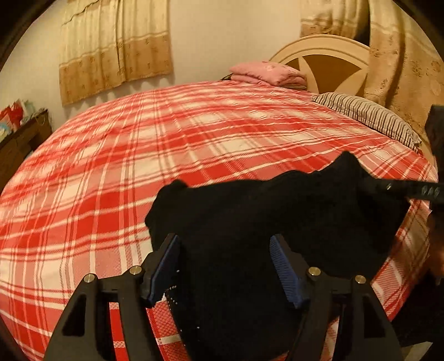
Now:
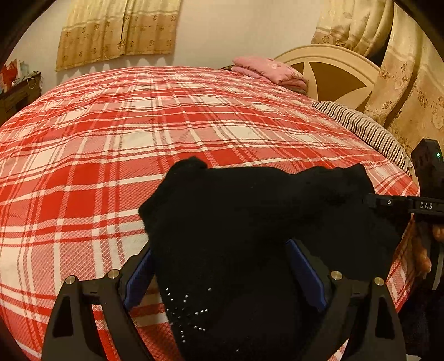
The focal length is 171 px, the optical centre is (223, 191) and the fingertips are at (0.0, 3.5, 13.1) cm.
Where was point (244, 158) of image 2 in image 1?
[233, 170]
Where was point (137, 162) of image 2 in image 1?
[148, 186]
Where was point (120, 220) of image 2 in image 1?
[137, 230]
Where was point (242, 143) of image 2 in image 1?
[234, 155]
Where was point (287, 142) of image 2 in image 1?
[279, 146]
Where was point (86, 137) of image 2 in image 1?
[104, 170]
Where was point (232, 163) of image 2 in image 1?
[223, 175]
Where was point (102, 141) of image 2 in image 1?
[118, 172]
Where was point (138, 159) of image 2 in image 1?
[148, 184]
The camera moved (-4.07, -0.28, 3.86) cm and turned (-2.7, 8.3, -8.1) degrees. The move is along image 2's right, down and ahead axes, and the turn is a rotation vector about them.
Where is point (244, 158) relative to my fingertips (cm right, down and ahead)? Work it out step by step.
In image 1: (233, 170)
Lens distortion: small
Corrected for the turn = (233, 170) rotated by (2.7, -8.3, 8.1) degrees = (212, 162)
Disparity in x = 212 - 244 = -32 px
Pixels from centre = 212 - 223 = -11 px
Depth = (focal length * move right - pixels from centre * move ahead) / disparity = (171 * (-4.07) - (-11) * 3.86) / (-32) = (-695.97 - (-42.46)) / (-32) = -653.51 / (-32) = 20.4 cm
Right of the camera = (x - centre x) * depth / focal length = (244 - 223) * 20.4 / 171 = 2.5 cm
Down from the camera = (y - centre y) * depth / focal length = (158 - 191) * 20.4 / 171 = -3.9 cm
Offset = (right, down, depth) - fingertips = (2.5, -3.9, 20.4) - (0.0, 3.5, 13.1) = (2.5, -7.4, 7.3) cm
Is that point where the fingertips would close? no
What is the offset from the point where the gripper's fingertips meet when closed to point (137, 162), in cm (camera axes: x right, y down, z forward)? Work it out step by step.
In image 1: (148, 186)
Lens distortion: too large to triangulate
Depth ≈ 16.8 cm
Right of the camera ≈ -9.4 cm
Down from the camera ≈ -3.2 cm
Offset = (right, down, depth) - fingertips = (-9.4, -3.2, 16.8) - (0.0, 3.5, 13.1) = (-9.4, -6.7, 3.7) cm
Is that point where the fingertips would close? no
